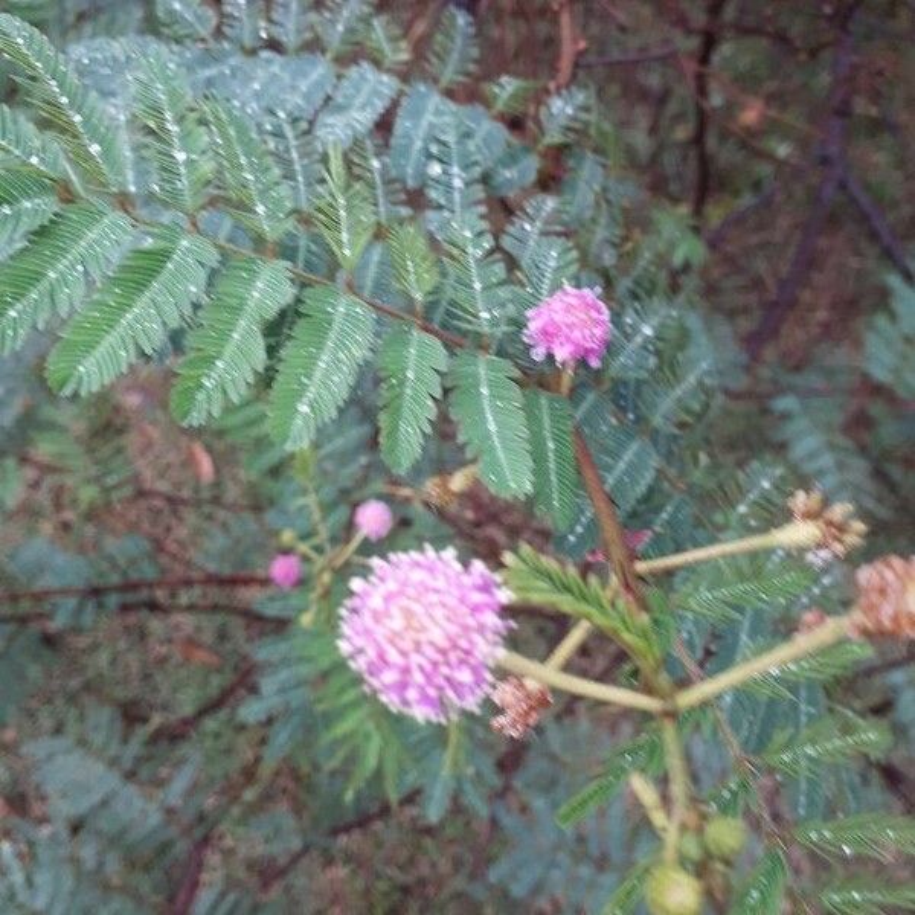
Going straight from the flower stalk near (x=766, y=662) to the pink flower head near (x=426, y=632) covers 0.035 m.
A string stretched from the brown dried flower cluster near (x=828, y=522) to the green leaflet near (x=131, y=311) would measure 0.078 m.
The range from the camera to the brown dried flower cluster near (x=828, y=522) is 0.189 m.
Measured from the camera, the pink flower head near (x=426, y=632) is 0.181 m away.
In this image, the depth of the green leaflet near (x=131, y=311) is roughly 0.188 m.
The camera's distance to the flower stalk near (x=766, y=662) comes out to 0.177 m.
The vector from the spot at pixel (x=395, y=195) to the spot at pixel (x=174, y=37) has a length of 0.042 m.
